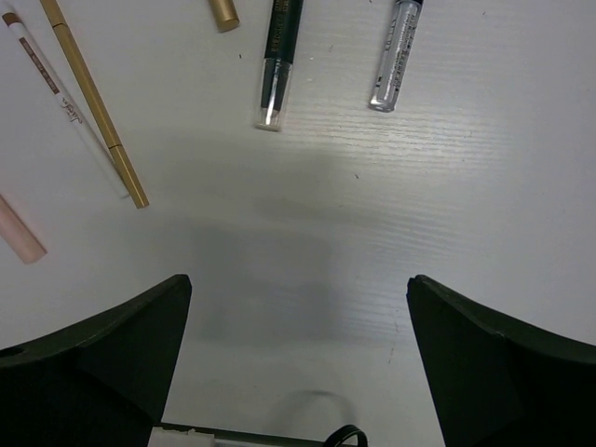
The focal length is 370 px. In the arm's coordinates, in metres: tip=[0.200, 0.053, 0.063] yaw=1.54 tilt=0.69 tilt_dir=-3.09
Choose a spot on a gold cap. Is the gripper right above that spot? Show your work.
Gold cap: at (222, 19)
Spot straight below the gripper: (307, 240)
Error right in the image ≈ -0.046 m
Error up in the image ≈ 0.126 m
Image right, in the arm's axes = (cos(yaw), sin(yaw)) = (cos(1.54), sin(1.54)) = (0.031, 1.000)
Image up, in the arm's axes = (-sin(yaw), cos(yaw)) = (-1.000, 0.031)
Move = error right * image right + error up * image up = -0.046 * (0.031, 1.000) + 0.126 * (-1.000, 0.031) = (-0.127, -0.042) m
Target = tip + move = (0.200, 0.053) + (-0.127, -0.042) = (0.073, 0.011) m
Length of the move = sqrt((-0.127)^2 + (-0.042)^2) = 0.134 m
Lined up (within 0.02 m)? 0.134 >= 0.02, so no
